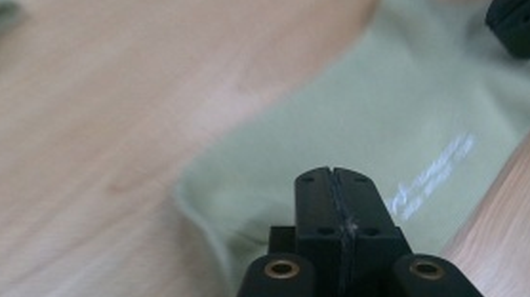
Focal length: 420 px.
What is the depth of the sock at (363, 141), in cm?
15.4
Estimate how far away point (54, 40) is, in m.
0.156
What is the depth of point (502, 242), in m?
0.139
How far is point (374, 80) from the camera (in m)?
0.166
